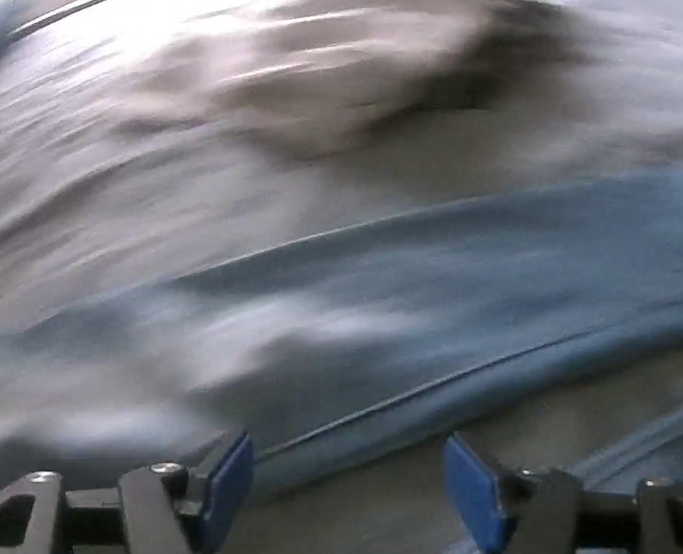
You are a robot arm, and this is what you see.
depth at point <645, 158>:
331 millimeters
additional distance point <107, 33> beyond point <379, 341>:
630 millimeters
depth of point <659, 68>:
445 millimeters
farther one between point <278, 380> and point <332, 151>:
point <332, 151>
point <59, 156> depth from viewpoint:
516 millimeters
